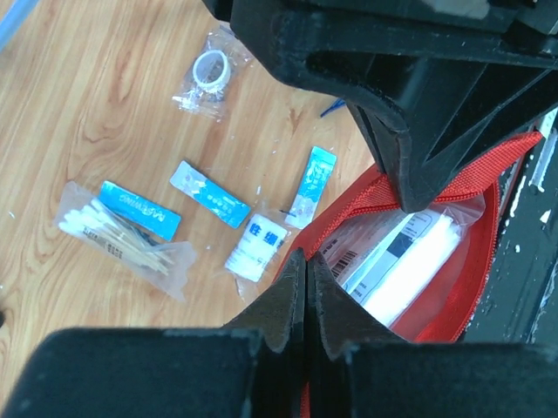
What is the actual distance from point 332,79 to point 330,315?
49mm

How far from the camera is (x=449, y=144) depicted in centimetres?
11.7

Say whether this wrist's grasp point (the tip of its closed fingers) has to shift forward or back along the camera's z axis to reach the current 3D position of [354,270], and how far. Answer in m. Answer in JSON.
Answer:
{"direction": "forward", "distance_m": 0.021}

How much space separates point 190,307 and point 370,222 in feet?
0.757

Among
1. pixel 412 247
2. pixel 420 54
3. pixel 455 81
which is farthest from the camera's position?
pixel 412 247

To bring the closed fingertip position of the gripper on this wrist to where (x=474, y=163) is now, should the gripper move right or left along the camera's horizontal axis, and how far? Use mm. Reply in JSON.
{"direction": "right", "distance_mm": 67}

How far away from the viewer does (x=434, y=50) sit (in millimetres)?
65

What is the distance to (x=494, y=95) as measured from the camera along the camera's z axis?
0.103 meters

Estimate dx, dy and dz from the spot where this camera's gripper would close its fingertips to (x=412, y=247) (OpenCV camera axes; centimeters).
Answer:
(5.2, 0.0, 2.5)

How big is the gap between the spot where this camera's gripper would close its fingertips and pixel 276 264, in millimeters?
204

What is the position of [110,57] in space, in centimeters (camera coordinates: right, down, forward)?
(-15.2, -13.8, 35.3)

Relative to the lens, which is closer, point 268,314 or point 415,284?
point 268,314

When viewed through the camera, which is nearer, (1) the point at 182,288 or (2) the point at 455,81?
(2) the point at 455,81

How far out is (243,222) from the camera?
0.354 meters

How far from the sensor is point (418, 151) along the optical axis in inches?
4.54

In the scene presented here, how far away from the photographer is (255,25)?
2.49 inches

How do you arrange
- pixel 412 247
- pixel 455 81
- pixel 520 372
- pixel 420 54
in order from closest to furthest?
pixel 520 372, pixel 420 54, pixel 455 81, pixel 412 247

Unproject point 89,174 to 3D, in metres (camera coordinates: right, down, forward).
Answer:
(-0.170, -0.031, 0.353)

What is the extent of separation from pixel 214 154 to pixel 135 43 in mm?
123

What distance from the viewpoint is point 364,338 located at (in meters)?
0.070

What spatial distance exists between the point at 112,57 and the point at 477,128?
339mm

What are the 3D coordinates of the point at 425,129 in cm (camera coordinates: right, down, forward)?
(4.3, -2.4, 10.8)

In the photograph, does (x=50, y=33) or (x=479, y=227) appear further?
(x=50, y=33)

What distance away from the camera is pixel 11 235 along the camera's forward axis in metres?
0.352

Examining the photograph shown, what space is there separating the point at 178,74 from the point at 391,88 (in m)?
0.310

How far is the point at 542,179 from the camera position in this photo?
0.355 meters

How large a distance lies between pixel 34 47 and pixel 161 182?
0.163 m
